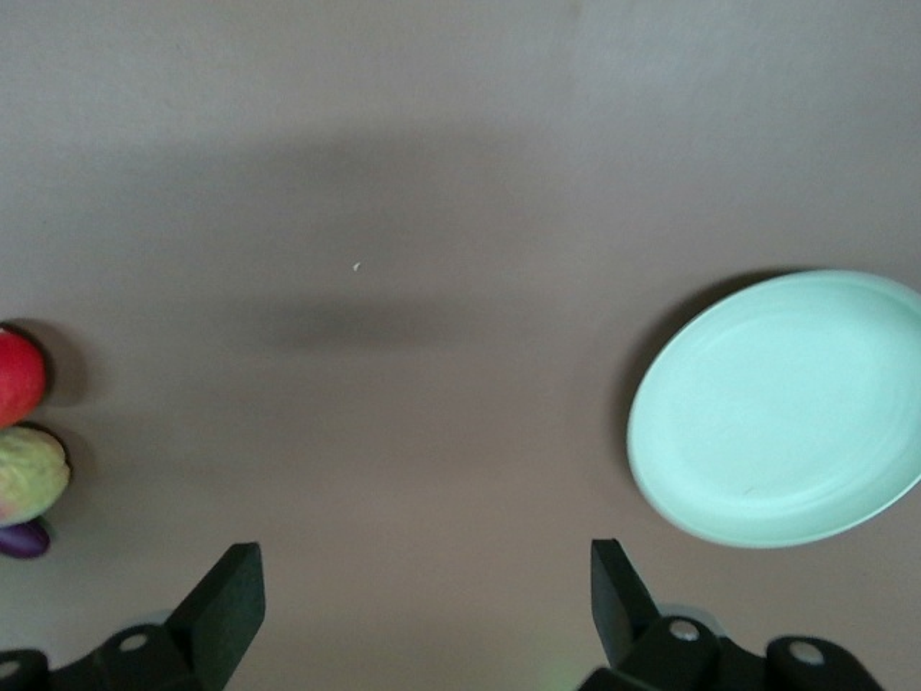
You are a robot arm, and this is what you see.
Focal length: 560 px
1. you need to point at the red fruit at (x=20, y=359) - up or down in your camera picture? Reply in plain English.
To point straight at the red fruit at (x=20, y=359), the robot's hand shifts in its camera picture up.
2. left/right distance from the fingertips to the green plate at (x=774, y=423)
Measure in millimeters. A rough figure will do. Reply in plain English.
The left-right offset of the green plate at (x=774, y=423) with respect to the end effector is 248 millimeters right.
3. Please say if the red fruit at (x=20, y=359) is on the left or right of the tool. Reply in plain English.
To bring the tool in line with the red fruit at (x=20, y=359), nudge it left.
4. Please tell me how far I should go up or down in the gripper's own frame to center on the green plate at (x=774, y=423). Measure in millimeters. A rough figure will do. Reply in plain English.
In the gripper frame, the vertical correction needed to align with the green plate at (x=774, y=423) is 27 millimeters down.
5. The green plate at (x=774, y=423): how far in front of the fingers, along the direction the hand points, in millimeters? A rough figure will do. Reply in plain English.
Measured along the approach axis, the fingertips are short of the green plate at (x=774, y=423) by 251 millimeters.
